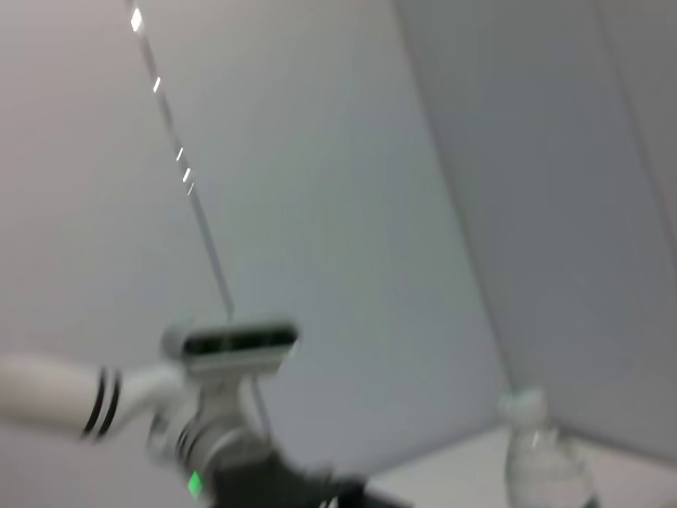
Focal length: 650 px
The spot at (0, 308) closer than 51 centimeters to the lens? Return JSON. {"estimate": false}
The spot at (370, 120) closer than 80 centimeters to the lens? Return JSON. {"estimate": false}
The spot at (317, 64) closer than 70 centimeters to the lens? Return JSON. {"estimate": false}
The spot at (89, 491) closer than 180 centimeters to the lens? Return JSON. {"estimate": true}
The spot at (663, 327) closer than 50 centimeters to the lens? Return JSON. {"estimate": false}
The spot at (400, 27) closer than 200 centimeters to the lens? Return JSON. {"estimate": true}
